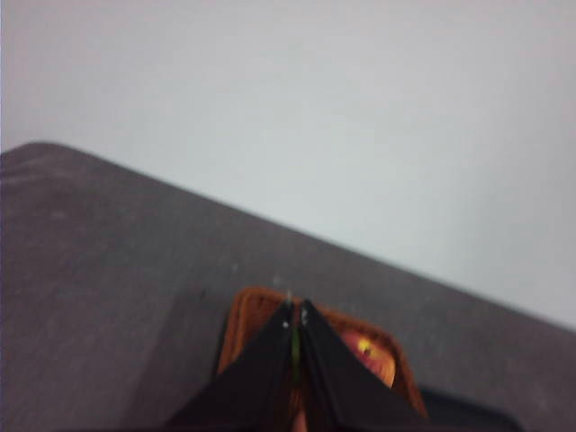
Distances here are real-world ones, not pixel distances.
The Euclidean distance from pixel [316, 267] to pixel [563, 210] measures 49 centimeters.
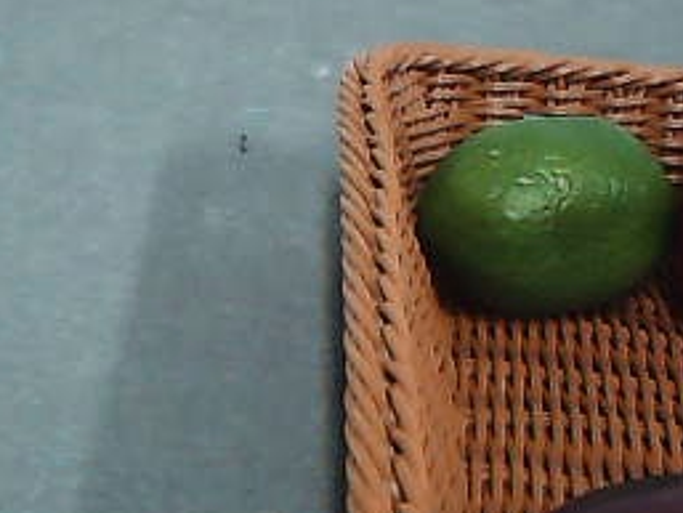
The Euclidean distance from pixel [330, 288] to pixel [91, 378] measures 9 centimeters.
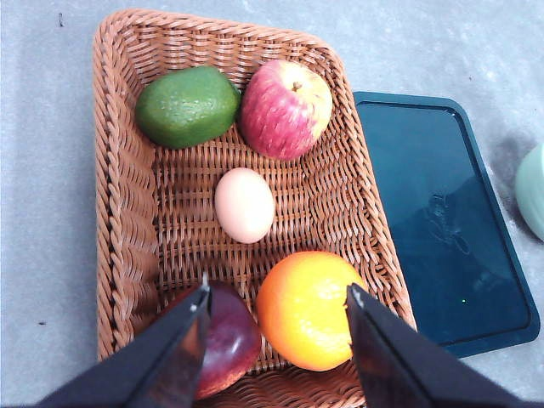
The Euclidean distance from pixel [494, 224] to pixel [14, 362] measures 44 centimeters.
